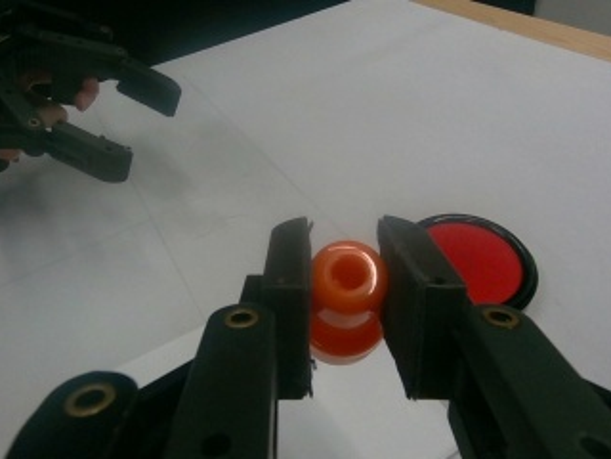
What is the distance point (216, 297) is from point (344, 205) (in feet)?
0.317

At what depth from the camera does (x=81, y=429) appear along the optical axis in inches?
2.04

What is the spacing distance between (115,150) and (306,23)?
0.350 metres

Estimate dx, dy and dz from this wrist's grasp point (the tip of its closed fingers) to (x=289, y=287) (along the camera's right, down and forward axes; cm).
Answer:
(-1.3, 0.4, -3.7)

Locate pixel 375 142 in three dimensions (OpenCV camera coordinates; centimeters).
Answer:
(5.2, -6.4, 30.7)

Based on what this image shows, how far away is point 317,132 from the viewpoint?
32.4 cm

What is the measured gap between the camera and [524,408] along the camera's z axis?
51 millimetres

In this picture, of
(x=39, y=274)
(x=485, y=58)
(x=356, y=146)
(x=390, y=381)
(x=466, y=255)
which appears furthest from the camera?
(x=485, y=58)

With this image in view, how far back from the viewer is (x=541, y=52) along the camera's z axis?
14.83 inches

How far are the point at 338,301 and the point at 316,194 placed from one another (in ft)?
0.614

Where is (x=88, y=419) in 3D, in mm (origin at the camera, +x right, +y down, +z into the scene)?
(-28, 25, 54)

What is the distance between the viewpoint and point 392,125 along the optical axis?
0.320m

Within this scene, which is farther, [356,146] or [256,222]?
[356,146]

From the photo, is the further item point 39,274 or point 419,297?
point 39,274

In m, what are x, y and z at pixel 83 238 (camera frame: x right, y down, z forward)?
(-0.144, 0.006, 0.269)

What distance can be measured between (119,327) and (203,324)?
45mm

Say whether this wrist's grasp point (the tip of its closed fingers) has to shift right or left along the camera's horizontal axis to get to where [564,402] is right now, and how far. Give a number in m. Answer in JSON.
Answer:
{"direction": "right", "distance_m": 0.023}

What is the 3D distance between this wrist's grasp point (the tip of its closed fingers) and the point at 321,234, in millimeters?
135

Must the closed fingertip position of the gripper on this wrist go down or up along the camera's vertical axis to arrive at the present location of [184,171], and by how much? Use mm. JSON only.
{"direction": "up", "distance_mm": 50}

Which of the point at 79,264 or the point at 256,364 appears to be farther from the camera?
the point at 79,264

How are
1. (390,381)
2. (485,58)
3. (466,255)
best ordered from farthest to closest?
(485,58)
(466,255)
(390,381)

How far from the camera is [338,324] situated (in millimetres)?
94

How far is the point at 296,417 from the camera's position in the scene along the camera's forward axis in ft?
0.567

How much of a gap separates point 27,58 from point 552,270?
312 millimetres

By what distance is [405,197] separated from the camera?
261 millimetres

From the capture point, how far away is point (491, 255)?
0.674ft

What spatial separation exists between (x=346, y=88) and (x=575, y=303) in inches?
10.00
